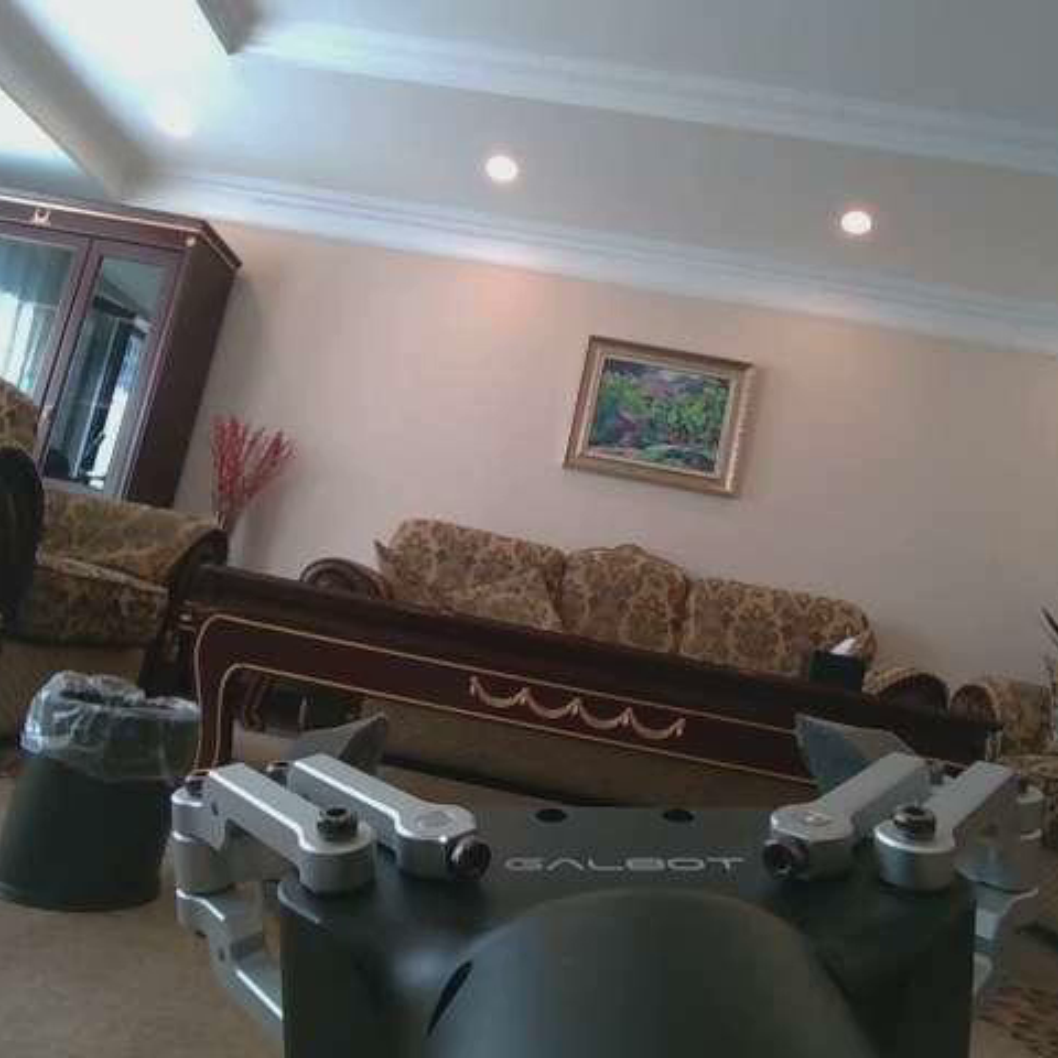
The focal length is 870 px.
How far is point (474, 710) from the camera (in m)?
1.821
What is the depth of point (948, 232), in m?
3.637
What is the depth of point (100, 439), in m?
3.866
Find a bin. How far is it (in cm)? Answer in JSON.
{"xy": [89, 781], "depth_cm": 114.8}
